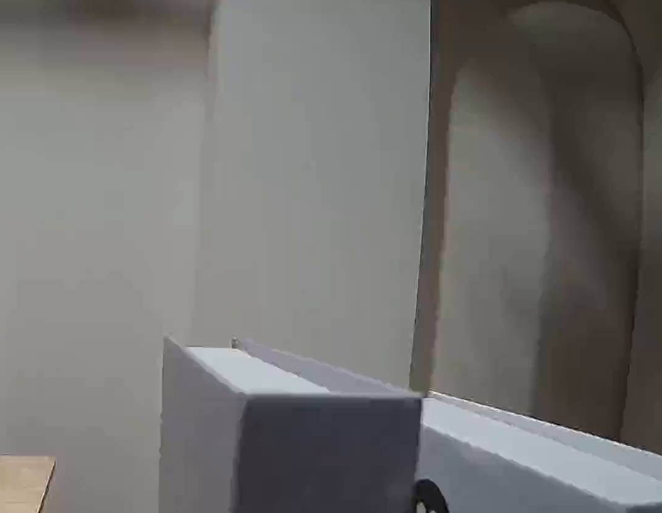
The z-distance from the camera to pixel [387, 13] is 1.51 m.
The z-distance from the camera to pixel [31, 222] is 1.39 m.
The z-distance from the camera to pixel [396, 117] is 1.49 m.
The z-distance from the camera to pixel [311, 410] is 0.09 m.
The z-distance from the camera to pixel [358, 470] is 0.09 m.
The z-distance from the camera to pixel [121, 70] is 1.49 m.
